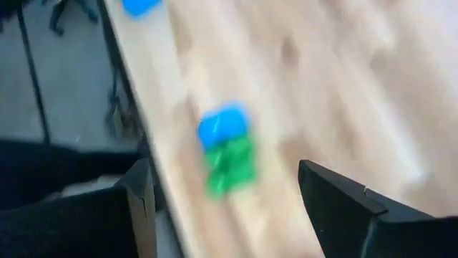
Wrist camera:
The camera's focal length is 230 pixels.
the blue block located at (223, 125) estimated length (inches):
2.7
the blue block located at (223, 125) physical width (inches):
1.5
range to the blue block located at (223, 125) (inches):
11.2
